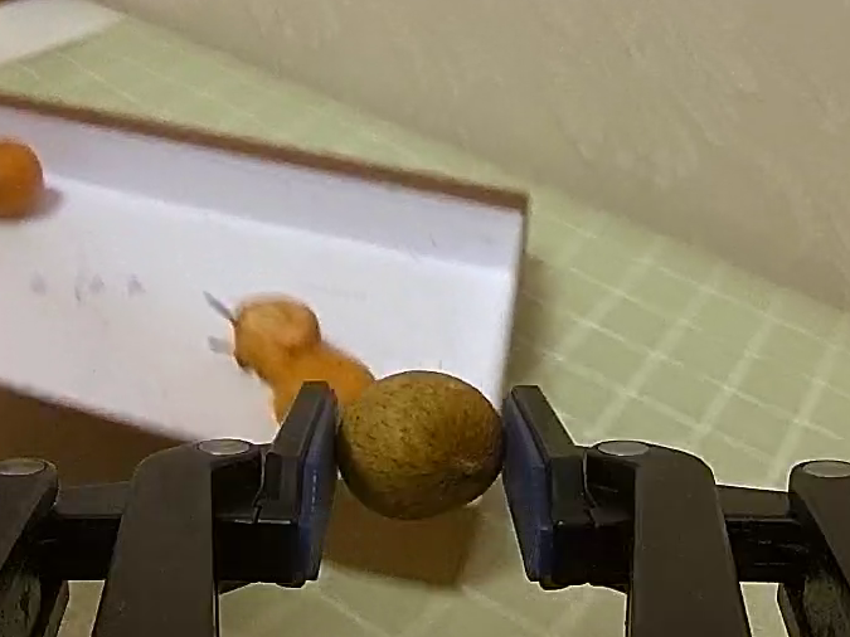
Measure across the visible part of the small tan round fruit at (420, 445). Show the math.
Physical size ~ 2.2 cm
Edges: (420, 372), (420, 518)
Size in pixels = 518 - 372 = 146 px
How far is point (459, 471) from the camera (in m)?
0.129
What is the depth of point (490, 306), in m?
0.450
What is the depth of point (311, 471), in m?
0.108
